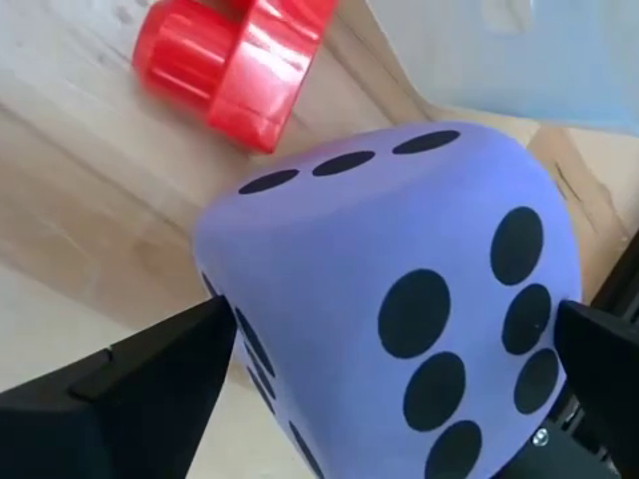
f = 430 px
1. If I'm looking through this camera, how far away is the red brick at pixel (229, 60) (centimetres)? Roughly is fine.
11 centimetres from the camera.
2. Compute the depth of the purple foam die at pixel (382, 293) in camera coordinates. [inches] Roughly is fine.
3 inches.
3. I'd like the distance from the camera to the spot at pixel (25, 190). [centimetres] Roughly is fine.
Maybe 12 centimetres.
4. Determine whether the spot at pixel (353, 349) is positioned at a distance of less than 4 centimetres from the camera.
no
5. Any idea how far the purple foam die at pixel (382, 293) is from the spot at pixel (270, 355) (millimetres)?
Somewhere around 25 millimetres.
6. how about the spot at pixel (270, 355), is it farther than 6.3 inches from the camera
no
